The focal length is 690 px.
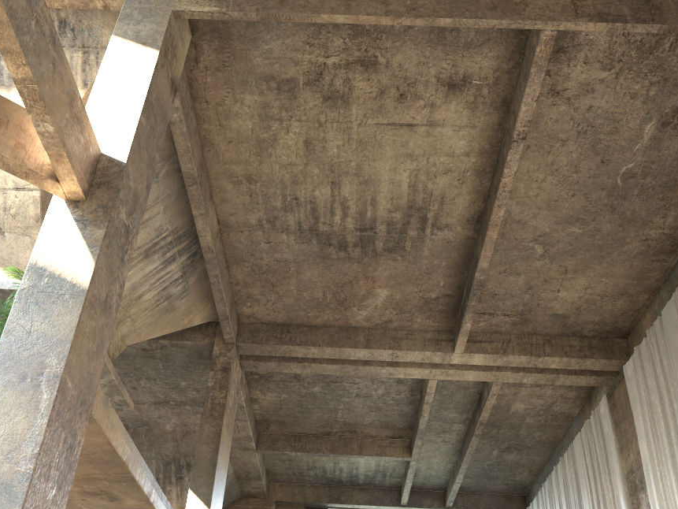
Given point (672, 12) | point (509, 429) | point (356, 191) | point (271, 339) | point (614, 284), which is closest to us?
point (672, 12)

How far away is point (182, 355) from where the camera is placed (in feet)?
48.4

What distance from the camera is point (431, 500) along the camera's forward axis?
21.2m

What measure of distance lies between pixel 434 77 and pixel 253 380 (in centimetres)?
921

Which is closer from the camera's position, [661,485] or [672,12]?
[672,12]

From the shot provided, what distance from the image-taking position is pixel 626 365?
45.3ft

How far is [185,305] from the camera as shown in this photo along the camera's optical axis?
1337 cm

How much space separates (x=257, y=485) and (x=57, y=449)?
52.7ft

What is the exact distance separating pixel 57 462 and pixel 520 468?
55.6ft

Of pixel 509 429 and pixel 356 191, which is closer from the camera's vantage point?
pixel 356 191

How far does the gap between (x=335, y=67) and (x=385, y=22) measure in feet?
4.37

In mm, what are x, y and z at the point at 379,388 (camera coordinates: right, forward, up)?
(995, 16515, -3239)

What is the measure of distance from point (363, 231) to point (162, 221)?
341cm

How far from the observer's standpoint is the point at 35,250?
20.6 ft

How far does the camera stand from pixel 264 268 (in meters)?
13.2

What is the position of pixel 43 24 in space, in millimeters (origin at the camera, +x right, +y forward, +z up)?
(-2368, 5874, 1822)

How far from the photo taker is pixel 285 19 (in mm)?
8696

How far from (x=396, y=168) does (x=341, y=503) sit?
13.6 m

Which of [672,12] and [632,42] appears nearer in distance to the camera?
[672,12]

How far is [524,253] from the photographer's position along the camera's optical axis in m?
12.5

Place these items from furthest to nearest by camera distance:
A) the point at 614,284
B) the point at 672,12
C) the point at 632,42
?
1. the point at 614,284
2. the point at 632,42
3. the point at 672,12

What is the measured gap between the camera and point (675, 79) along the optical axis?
971cm

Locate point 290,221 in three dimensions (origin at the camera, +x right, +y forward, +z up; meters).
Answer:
(-0.83, 12.19, 0.55)
